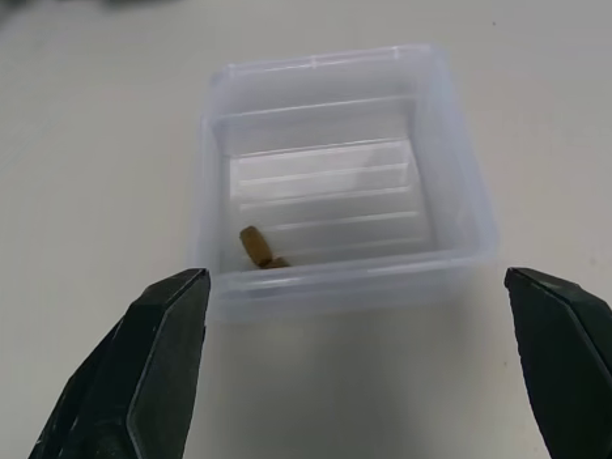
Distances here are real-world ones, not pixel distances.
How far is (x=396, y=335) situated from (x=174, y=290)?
0.114m

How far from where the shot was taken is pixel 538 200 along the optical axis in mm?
227

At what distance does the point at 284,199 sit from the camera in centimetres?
23.7

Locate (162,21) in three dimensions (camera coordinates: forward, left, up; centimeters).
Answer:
(32.7, 8.9, 12.9)

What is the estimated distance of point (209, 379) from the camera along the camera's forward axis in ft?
0.635

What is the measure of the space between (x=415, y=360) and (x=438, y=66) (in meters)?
0.148

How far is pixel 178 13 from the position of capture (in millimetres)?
330

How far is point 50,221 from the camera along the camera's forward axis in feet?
0.796

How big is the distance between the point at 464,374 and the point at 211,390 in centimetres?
9.5

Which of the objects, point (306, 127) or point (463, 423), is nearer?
point (463, 423)

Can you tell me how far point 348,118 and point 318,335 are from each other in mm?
116

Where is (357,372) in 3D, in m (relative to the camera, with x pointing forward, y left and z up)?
(0.191, -0.019, -0.054)

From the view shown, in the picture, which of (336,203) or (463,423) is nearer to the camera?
(463,423)

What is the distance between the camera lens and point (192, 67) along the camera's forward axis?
29.9cm

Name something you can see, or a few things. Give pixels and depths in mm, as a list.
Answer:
- medicine [256, 247]: 212 mm

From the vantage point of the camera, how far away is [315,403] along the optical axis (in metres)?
0.186

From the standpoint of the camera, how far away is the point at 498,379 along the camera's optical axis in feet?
0.608
